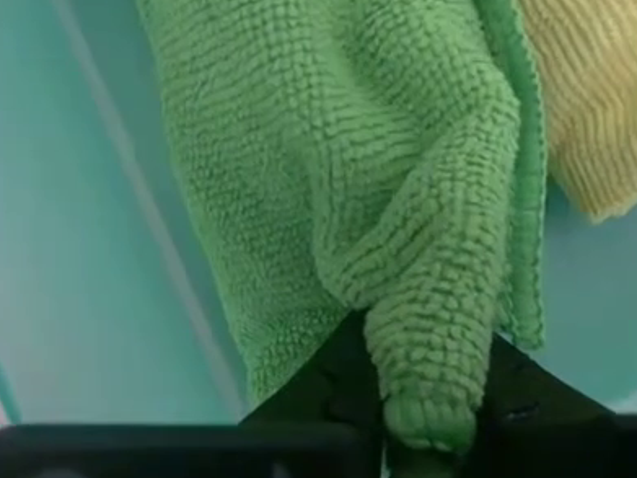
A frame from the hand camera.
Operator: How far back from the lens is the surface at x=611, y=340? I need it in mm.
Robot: The z-distance from the camera to the surface at x=611, y=340 is 136 millimeters.
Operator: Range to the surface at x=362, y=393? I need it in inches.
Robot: Looking through the camera, the surface at x=362, y=393 is about 2.6 inches away.
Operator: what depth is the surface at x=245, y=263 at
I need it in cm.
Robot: The depth of the surface at x=245, y=263 is 10.8 centimeters.
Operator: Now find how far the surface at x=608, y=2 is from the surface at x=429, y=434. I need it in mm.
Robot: In the real scene, the surface at x=429, y=434 and the surface at x=608, y=2 are separated by 96 millimeters, point to point.
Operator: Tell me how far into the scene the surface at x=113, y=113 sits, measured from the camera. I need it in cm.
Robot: In this image, the depth of the surface at x=113, y=113 is roughly 13.6 centimeters.
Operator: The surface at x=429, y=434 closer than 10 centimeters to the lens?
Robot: Yes
